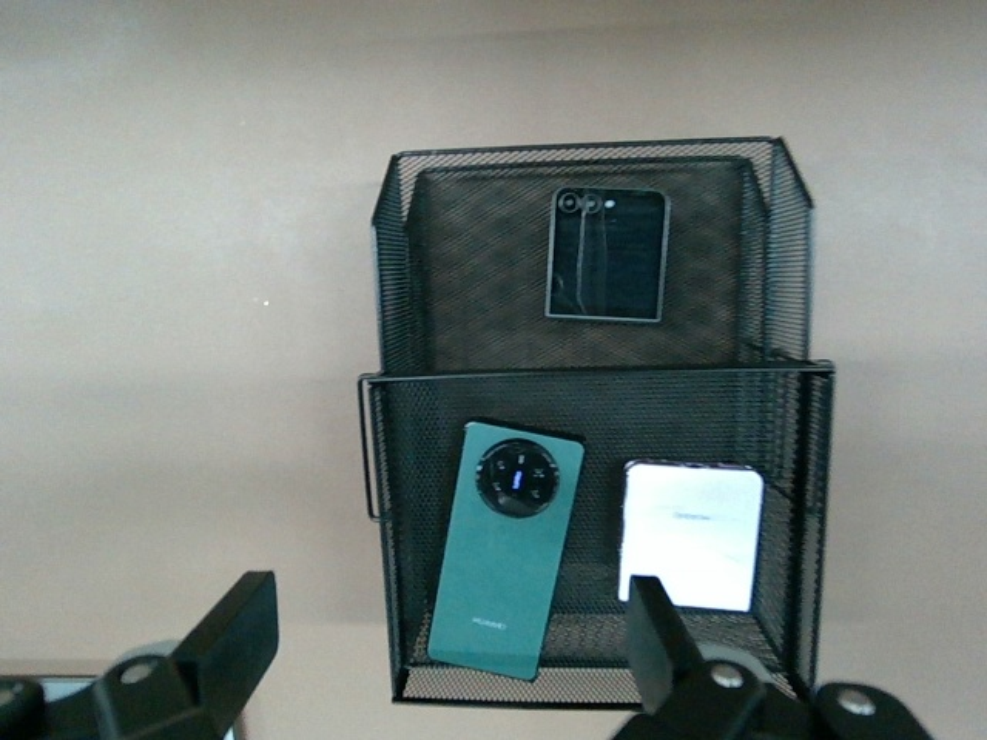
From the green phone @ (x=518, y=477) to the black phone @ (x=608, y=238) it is 16 cm.
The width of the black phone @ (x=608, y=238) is 7 cm.
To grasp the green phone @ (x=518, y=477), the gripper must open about 7 cm.
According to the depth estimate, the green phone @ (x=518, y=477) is 35 cm from the camera.
